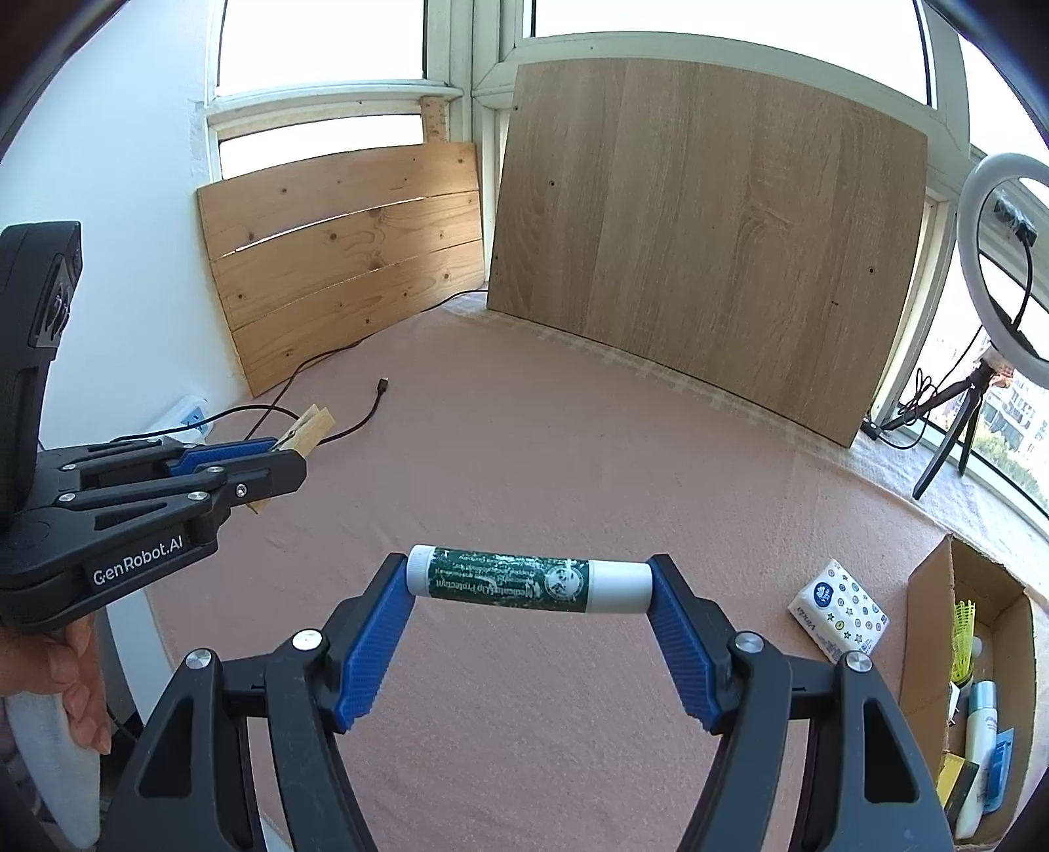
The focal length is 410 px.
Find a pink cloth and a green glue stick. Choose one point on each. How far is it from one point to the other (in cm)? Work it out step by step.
Pink cloth: at (548, 732), depth ≈ 18.4 cm
Green glue stick: at (438, 572), depth ≈ 10.6 cm
Difference in the image plane ≈ 12.6 cm
Depth difference = 18.4 − 10.6 = 7.8 cm
Total distance = √(difference in the image plane² + depth difference²) = √(12.6² + 7.8²) = 14.8 cm
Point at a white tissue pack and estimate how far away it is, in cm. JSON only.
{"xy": [832, 607], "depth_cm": 20.0}
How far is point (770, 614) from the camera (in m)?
0.231
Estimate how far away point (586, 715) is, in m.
0.192
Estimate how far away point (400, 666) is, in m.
0.212
